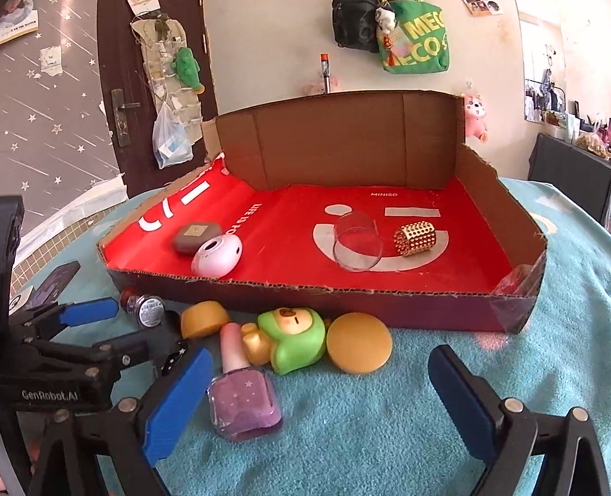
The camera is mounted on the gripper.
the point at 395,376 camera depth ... 137 millimeters
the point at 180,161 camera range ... 1148 millimeters
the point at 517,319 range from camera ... 126 millimeters
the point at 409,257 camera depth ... 226 millimeters
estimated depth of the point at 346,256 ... 239 millimeters
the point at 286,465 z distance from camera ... 100 millimeters
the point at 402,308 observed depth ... 144 millimeters
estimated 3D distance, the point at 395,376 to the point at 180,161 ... 1292 millimeters
